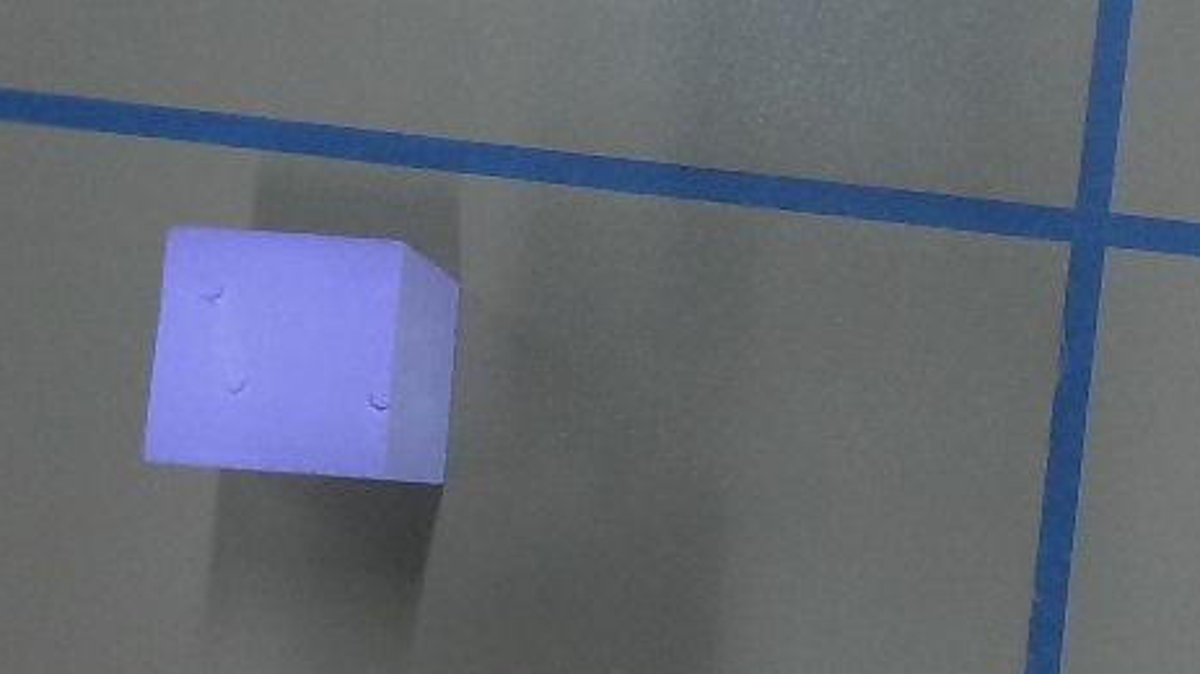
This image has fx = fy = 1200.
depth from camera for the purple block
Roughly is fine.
30 cm
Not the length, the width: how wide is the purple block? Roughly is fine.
8 cm
